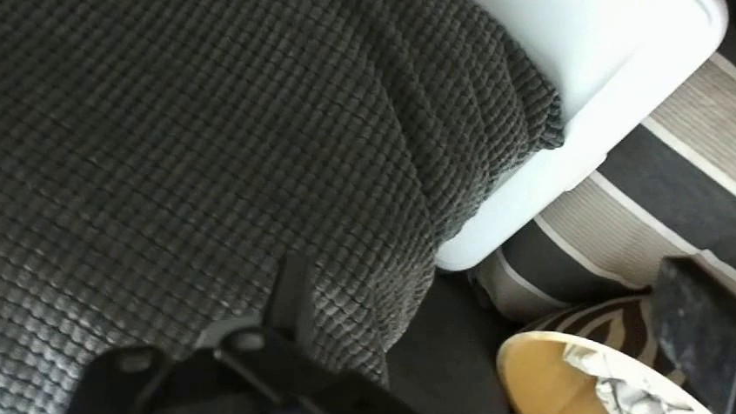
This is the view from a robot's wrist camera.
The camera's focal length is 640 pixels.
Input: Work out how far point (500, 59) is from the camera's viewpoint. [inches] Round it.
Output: 23 inches
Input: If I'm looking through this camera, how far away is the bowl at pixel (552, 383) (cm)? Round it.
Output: 85 centimeters
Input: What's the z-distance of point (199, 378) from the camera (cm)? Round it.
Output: 11 centimeters
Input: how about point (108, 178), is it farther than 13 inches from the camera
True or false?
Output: True
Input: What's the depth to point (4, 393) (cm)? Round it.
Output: 39 centimeters
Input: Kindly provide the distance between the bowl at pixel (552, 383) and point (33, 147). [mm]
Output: 691 millimeters
